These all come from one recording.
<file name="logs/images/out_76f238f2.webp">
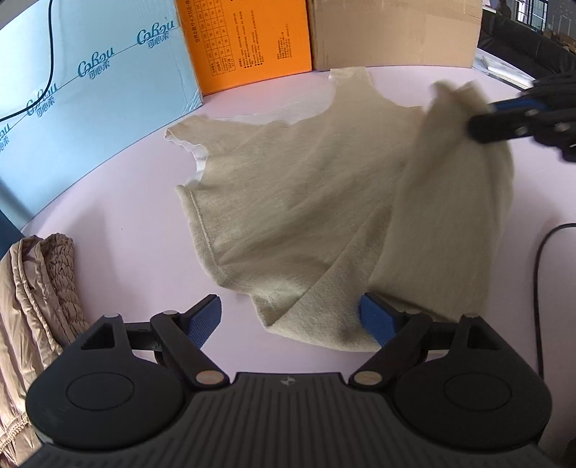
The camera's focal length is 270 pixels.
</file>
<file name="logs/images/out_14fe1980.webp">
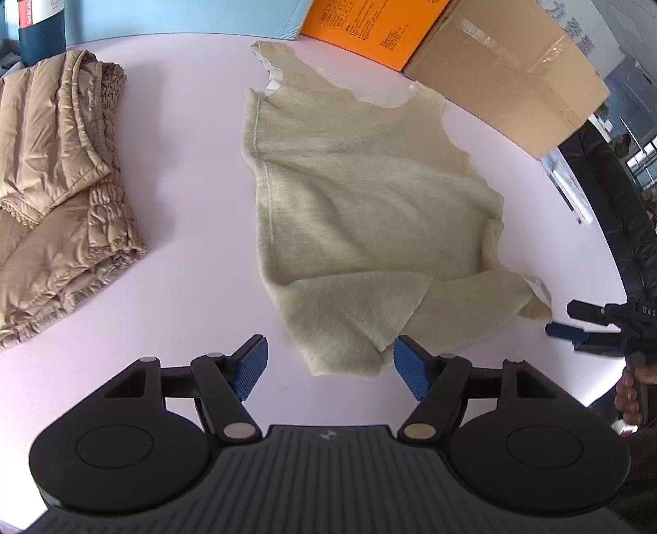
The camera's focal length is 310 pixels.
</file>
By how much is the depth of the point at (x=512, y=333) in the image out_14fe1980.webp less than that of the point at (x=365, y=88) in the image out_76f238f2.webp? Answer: 7.4 cm
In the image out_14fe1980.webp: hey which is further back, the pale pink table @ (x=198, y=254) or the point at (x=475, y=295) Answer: the point at (x=475, y=295)
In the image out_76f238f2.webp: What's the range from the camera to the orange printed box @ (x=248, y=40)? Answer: 34.1 cm
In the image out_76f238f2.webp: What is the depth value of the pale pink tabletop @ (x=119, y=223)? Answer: 23.4 cm
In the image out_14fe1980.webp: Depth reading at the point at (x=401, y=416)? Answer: 19.0 cm
